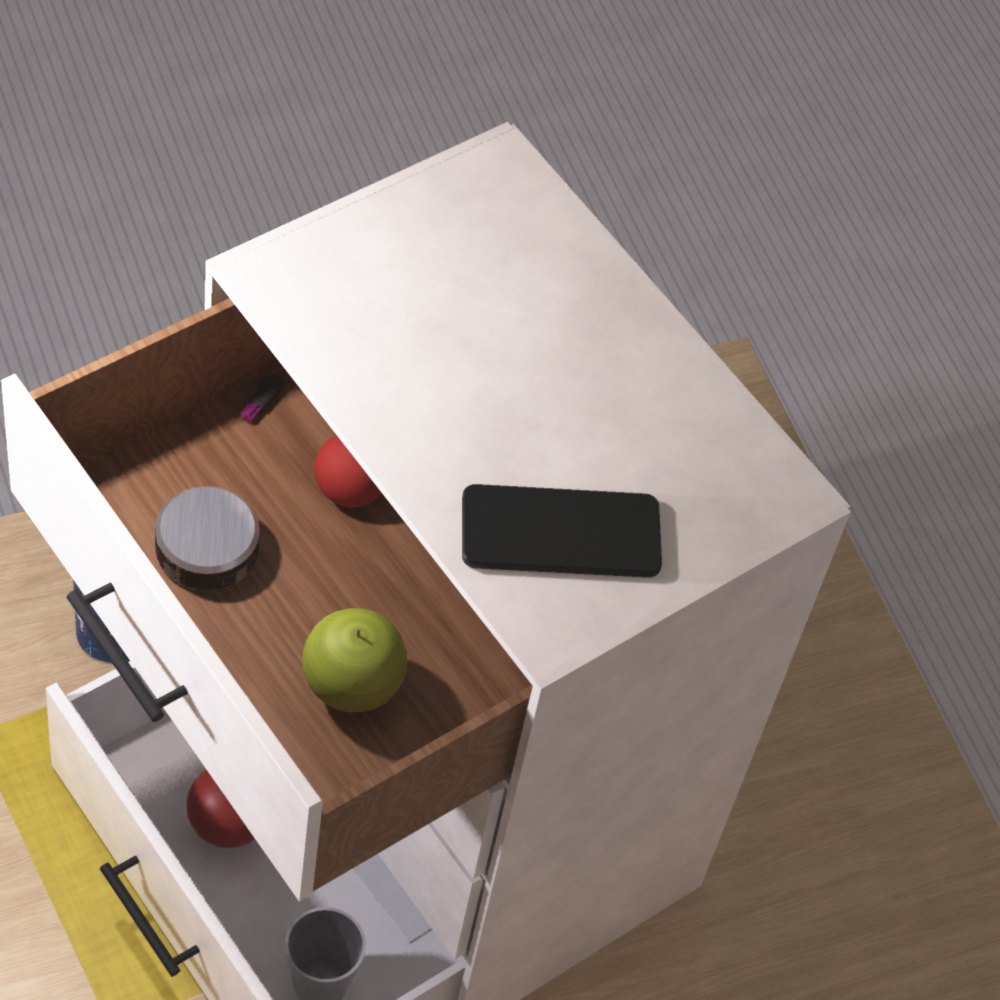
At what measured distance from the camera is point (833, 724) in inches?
106.92

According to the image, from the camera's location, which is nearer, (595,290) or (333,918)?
(595,290)

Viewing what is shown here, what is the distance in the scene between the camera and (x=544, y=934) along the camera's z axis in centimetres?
239.0

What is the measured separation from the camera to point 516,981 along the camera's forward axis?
2.451 meters

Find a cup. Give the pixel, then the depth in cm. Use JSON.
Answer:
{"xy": [324, 953], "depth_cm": 248.5}

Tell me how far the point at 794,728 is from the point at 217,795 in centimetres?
62.1

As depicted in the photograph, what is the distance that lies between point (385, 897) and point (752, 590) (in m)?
0.676

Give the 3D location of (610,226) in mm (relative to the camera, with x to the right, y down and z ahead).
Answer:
(167, -413, 3895)

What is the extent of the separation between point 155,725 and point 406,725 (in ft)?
2.010

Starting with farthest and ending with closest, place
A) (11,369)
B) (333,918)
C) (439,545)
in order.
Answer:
(11,369) → (333,918) → (439,545)

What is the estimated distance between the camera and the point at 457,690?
2.092m

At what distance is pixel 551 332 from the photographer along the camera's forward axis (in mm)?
2095

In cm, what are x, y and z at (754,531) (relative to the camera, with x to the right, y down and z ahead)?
(19.8, 2.4, 200.8)

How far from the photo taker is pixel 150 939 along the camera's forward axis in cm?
239.9

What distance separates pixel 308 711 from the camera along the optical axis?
6.781 feet

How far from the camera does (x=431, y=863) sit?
226.1cm

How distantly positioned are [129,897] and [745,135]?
2.000m

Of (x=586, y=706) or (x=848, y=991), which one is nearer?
(x=586, y=706)
